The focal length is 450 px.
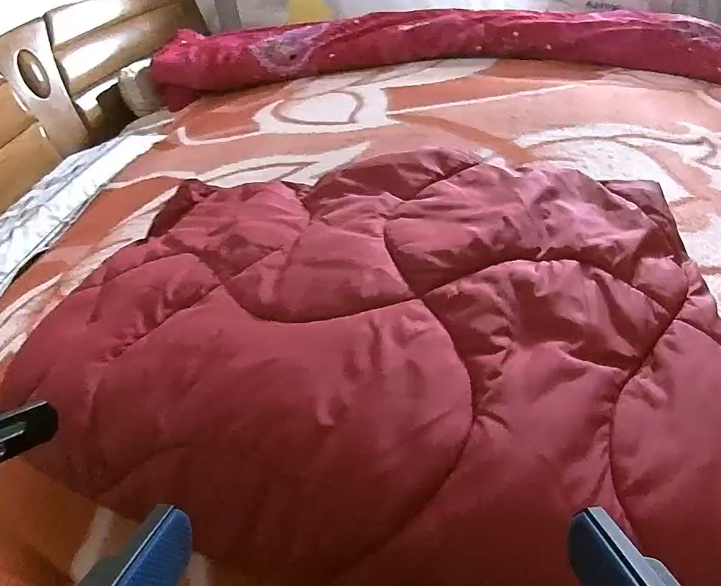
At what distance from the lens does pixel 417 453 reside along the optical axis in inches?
6.31

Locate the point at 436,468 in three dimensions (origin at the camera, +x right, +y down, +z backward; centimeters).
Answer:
(2.8, 6.4, -15.6)

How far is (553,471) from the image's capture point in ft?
0.47

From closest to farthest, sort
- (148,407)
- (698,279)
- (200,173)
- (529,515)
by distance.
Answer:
(529,515)
(148,407)
(698,279)
(200,173)

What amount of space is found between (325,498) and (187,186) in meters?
0.37

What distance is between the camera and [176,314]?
0.849 feet

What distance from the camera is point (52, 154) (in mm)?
1088

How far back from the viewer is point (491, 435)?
0.16 metres

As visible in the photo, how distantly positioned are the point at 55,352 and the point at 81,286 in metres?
0.10

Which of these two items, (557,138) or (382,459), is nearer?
(382,459)

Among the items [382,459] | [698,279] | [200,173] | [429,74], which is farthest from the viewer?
[429,74]

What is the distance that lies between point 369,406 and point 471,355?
2.02 inches

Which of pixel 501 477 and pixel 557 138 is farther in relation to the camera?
pixel 557 138

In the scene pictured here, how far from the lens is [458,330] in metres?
0.20

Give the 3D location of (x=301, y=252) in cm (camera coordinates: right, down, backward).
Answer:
(-3.4, -2.4, -26.3)

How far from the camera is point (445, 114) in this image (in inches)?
27.67

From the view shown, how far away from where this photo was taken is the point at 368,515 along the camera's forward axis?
15.3cm

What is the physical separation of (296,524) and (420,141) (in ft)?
1.88

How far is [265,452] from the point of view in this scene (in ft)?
0.57

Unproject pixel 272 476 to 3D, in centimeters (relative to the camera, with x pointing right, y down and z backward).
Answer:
(-3.6, 7.3, -16.9)

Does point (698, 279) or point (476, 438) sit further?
point (698, 279)

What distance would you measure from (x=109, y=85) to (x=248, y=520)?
5.276 feet

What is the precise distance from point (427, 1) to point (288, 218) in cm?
163.9
